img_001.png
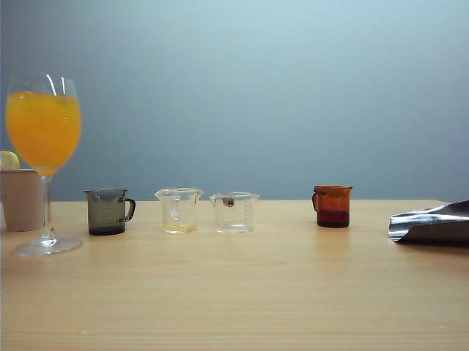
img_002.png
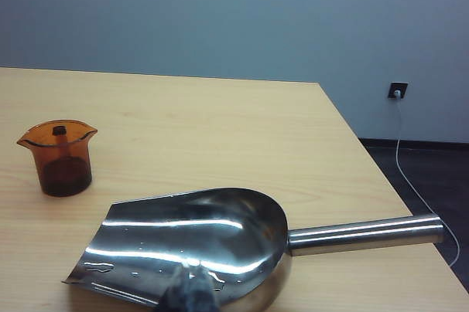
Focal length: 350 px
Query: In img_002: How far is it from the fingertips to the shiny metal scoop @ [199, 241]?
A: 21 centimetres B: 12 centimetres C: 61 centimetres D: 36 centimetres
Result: A
